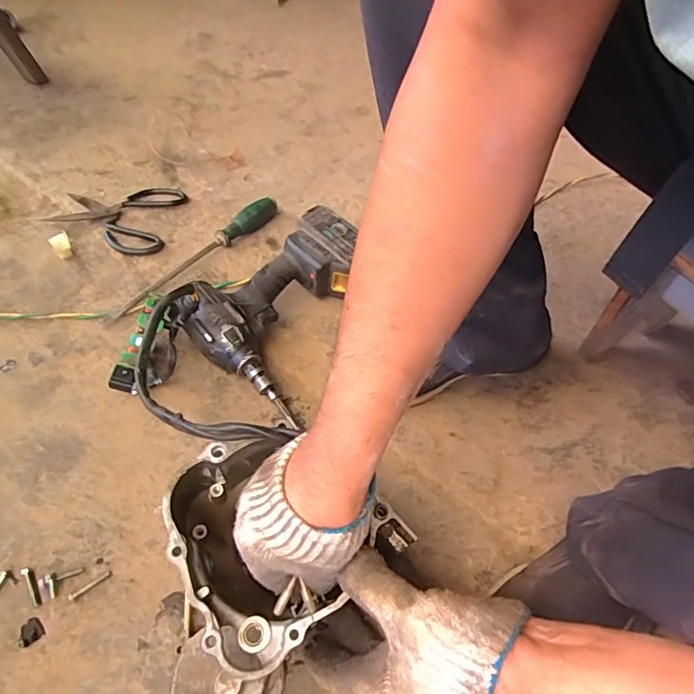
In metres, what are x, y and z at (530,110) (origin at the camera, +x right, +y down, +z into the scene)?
(0.091, -0.117, 0.242)

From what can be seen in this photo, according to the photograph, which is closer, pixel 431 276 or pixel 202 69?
pixel 431 276

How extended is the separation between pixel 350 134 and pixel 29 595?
87.5cm

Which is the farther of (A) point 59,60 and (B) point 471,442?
(A) point 59,60

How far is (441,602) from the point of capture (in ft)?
1.002

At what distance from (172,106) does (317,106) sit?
0.953 ft

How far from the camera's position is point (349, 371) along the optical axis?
284mm

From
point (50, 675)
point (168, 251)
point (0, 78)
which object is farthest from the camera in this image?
point (0, 78)

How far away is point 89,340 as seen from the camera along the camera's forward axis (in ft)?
1.924

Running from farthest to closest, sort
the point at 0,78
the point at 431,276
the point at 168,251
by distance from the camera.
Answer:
the point at 0,78
the point at 168,251
the point at 431,276

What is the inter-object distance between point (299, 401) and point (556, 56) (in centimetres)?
40.5

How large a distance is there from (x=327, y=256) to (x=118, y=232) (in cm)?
32.8

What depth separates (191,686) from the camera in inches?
12.31

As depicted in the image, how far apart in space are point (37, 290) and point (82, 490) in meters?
0.303

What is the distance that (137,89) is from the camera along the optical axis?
40.08 inches

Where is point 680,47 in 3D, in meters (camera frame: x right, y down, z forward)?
(0.128, -0.116, 0.189)

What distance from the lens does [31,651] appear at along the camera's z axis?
0.387 meters

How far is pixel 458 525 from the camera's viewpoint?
1.539 feet

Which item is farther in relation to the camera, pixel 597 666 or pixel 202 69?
pixel 202 69

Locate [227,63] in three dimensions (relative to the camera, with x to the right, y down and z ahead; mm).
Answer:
(-276, -658, 1137)

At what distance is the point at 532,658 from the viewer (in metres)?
0.280

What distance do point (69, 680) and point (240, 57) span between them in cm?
123.7

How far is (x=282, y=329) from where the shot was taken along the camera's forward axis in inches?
24.18
